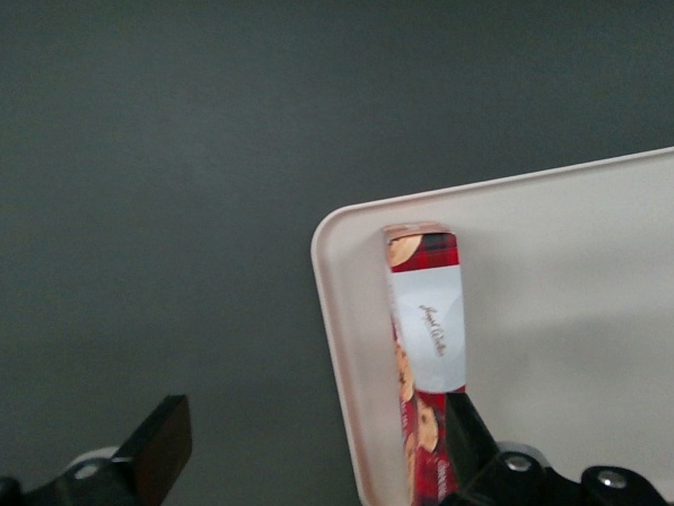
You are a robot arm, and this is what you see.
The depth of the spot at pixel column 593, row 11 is 10.9 in.
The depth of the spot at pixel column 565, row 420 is 12.4 in.
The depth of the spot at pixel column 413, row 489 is 11.1 in.
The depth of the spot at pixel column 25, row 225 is 12.9 in.
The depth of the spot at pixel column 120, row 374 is 13.3 in.
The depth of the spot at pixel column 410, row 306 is 9.6 in.
